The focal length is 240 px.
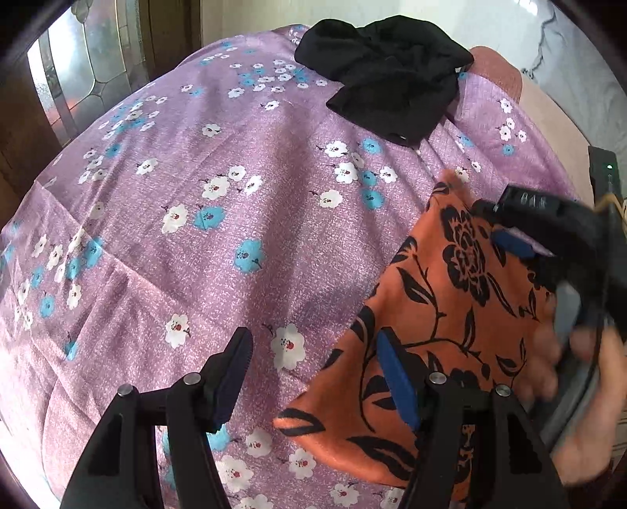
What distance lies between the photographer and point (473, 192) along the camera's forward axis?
22.6cm

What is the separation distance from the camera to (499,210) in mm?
141

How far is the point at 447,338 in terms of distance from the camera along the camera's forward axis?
132 mm

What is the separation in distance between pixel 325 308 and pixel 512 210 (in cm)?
15.3

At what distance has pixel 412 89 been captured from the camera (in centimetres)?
24.0

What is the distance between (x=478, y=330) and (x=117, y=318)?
0.252 metres

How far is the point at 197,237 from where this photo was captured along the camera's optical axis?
0.498 ft

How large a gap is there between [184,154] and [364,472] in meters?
0.269

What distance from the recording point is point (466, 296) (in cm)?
14.9

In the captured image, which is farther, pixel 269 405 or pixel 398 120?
pixel 398 120

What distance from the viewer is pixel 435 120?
0.822 ft

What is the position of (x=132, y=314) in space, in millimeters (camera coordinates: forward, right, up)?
(121, -115, -29)

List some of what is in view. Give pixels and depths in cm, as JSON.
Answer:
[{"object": "purple floral bedsheet", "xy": [235, 219], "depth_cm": 15.8}]

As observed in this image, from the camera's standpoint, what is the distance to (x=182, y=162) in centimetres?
18.0

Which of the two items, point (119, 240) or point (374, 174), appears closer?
point (119, 240)

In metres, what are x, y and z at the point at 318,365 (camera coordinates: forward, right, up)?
(0.132, 0.003, -0.056)

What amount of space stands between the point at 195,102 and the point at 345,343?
31.9 cm

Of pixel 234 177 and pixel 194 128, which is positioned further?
pixel 194 128
